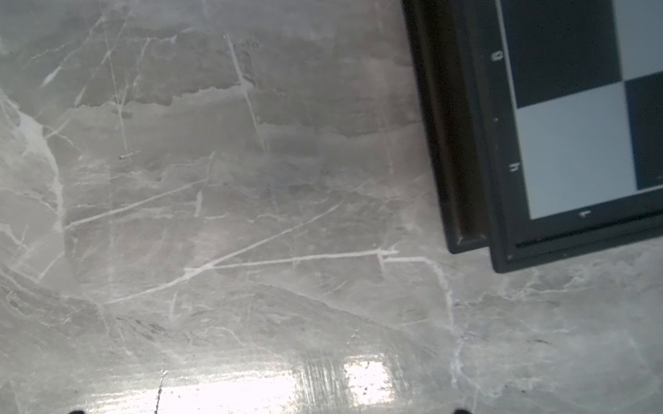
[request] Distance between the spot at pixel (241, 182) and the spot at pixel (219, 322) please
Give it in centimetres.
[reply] about 6.4 centimetres
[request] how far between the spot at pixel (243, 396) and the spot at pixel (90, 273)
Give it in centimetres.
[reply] about 9.3 centimetres
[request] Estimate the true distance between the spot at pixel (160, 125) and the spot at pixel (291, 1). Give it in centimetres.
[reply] about 7.7 centimetres
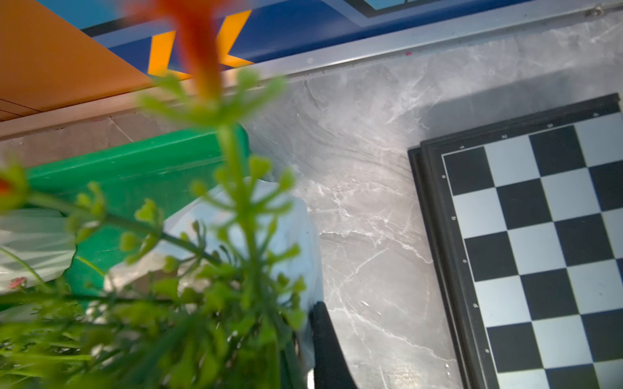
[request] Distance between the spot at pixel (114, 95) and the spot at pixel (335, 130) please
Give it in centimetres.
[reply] about 32.6 centimetres
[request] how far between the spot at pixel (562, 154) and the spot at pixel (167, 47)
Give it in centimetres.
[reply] about 39.9 centimetres
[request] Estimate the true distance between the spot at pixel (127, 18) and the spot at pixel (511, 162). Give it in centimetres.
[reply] about 37.5 centimetres
